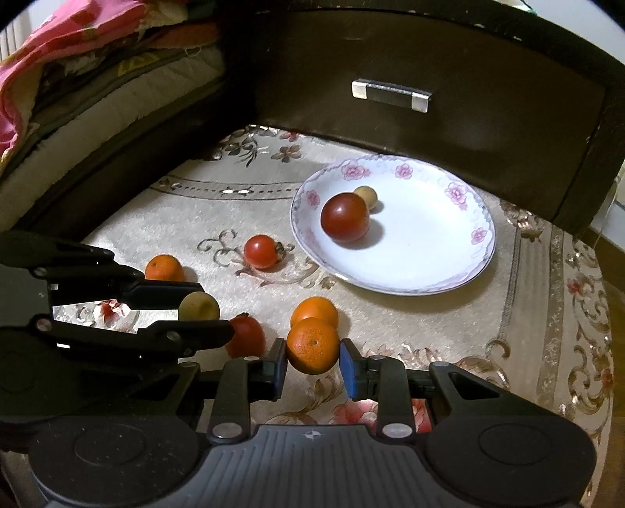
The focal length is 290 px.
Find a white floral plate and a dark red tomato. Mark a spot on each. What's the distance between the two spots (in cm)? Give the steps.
White floral plate: pixel (428, 240), depth ≈ 24.2 cm
Dark red tomato: pixel (346, 212), depth ≈ 22.2 cm
Difference across the image ≈ 7.9 cm
Depth difference = 24.2 - 22.2 = 2.0 cm
Total distance = sqrt(difference across the image^2 + depth difference^2) = sqrt(7.9^2 + 2.0^2) = 8.1 cm
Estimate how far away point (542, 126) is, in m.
0.190
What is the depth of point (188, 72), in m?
0.317
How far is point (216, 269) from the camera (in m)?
0.246
